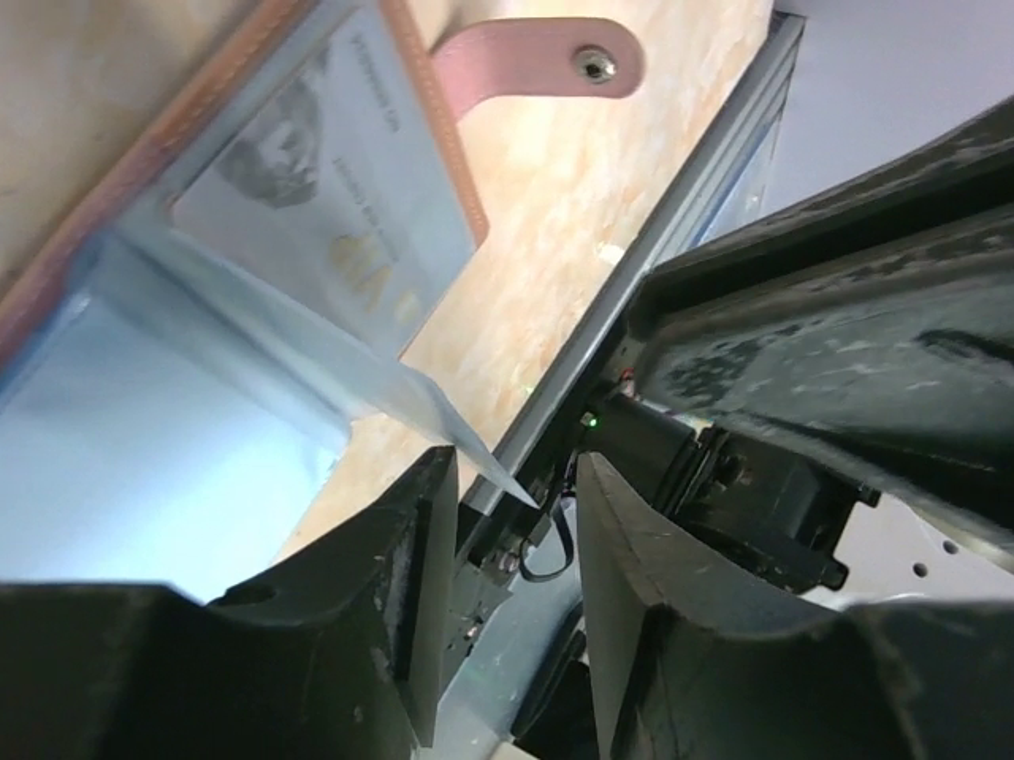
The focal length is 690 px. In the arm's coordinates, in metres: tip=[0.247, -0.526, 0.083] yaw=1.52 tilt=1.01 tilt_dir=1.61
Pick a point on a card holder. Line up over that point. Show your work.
Card holder: pixel (121, 439)
Spot straight below the gripper: (328, 375)
Error right in the image ≈ -0.048 m
Error up in the image ≈ 0.024 m, ignoring height (the point only appears below the landing spot because of the viewpoint)
Image right, in the arm's axes = (cos(yaw), sin(yaw)) = (cos(1.52), sin(1.52)) = (0.051, 0.999)
Image up, in the arm's axes = (-sin(yaw), cos(yaw)) = (-0.999, 0.051)
Move = error right × image right + error up × image up = -0.048 × (0.051, 0.999) + 0.024 × (-0.999, 0.051) = (-0.026, -0.047) m
Target = tip + move = (0.247, -0.526) + (-0.026, -0.047) = (0.221, -0.573) m
Distance to move = √((-0.026)² + (-0.047)²) = 0.054 m
Already lined up (within 0.02 m)? 0.054 ≥ 0.02, so no
